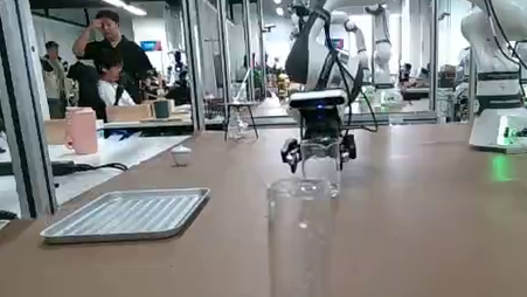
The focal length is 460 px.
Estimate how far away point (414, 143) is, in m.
1.394
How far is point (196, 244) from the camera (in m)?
0.597
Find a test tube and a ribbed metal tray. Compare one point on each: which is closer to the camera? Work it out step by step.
Test tube: pixel (299, 211), depth ≈ 13.5 cm
Ribbed metal tray: pixel (150, 213), depth ≈ 72.8 cm
Compare the depths: 13.5 < 72.8
Closer to the camera: test tube
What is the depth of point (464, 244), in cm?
56.4
